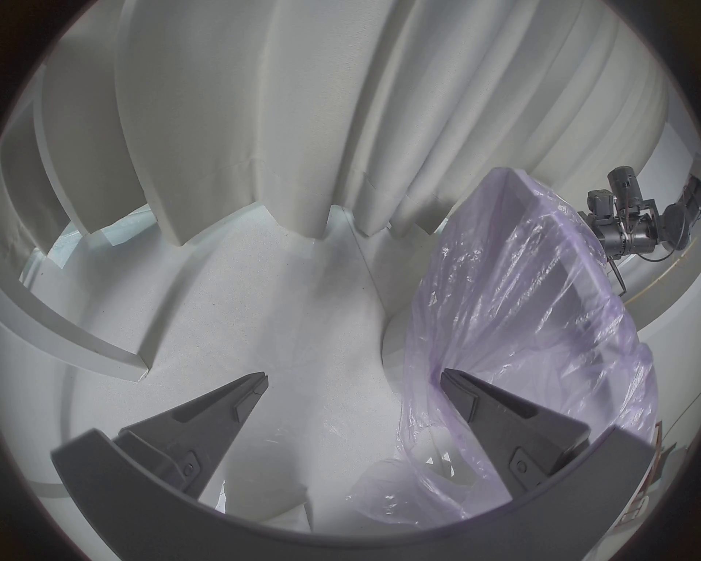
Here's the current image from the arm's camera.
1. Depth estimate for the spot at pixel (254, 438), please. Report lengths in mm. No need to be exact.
158 mm
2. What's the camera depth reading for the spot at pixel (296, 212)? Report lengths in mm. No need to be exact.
256 mm
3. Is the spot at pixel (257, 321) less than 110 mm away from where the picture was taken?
no
